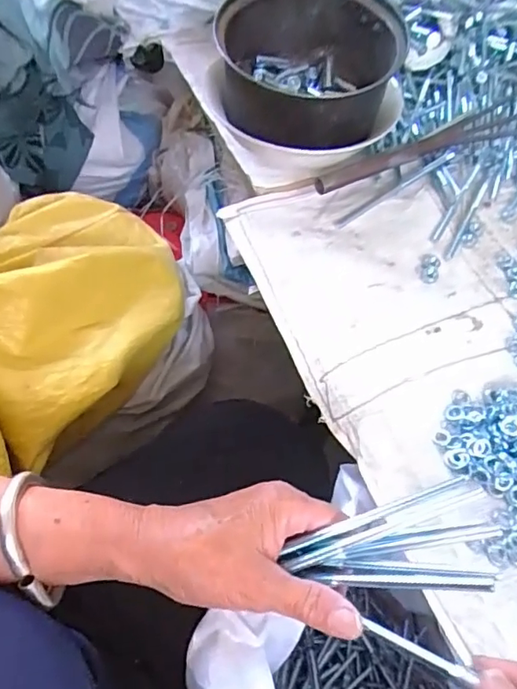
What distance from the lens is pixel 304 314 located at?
452 mm

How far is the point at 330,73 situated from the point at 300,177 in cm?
11.6

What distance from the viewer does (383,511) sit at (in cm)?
29.3

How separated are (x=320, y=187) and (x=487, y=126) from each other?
0.207 metres

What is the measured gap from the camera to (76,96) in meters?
0.765

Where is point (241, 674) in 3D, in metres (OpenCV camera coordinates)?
(-0.013, 0.248, 0.394)

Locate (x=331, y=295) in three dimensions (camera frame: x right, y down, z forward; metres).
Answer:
(0.061, -0.041, 0.459)

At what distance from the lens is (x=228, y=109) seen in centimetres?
55.7

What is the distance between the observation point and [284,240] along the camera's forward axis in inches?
19.74

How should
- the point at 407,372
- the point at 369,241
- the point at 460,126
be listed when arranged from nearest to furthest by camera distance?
the point at 407,372 → the point at 369,241 → the point at 460,126

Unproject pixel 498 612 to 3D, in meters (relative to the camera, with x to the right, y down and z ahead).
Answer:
(0.154, 0.173, 0.348)

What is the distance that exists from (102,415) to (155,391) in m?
0.065

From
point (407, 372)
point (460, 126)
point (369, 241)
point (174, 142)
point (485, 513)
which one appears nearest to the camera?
point (485, 513)

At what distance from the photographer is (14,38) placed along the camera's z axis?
69.6 cm

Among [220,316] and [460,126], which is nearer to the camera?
[460,126]

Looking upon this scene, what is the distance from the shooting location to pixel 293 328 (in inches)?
17.64

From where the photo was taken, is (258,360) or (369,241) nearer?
(369,241)

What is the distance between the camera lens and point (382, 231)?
0.512 m

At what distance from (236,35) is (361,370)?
1.180 ft

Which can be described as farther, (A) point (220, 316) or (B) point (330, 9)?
(A) point (220, 316)

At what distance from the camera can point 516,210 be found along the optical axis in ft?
1.825

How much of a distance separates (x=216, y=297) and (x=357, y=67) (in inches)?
12.15

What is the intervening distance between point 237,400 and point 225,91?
414mm
